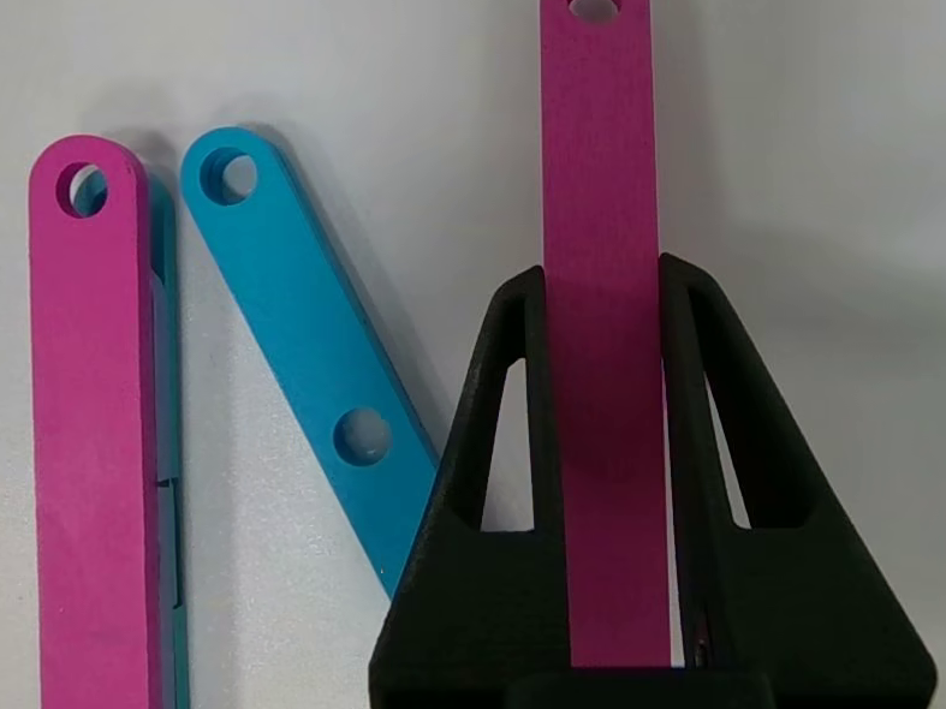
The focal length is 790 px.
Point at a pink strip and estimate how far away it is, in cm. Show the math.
Location: (94, 345)
Opposite edges: (35, 436), (154, 433)
Span in the image = sqrt((154 - 35)**2 + (436 - 433)**2) = 119 px
Actual span ~ 2.0 cm
Distance = focal length * actual span / span in the image = 790 * 2.0 / 119 = 13.3 cm
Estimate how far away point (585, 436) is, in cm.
12.1
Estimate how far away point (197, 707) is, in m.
0.143
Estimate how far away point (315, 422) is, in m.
0.133
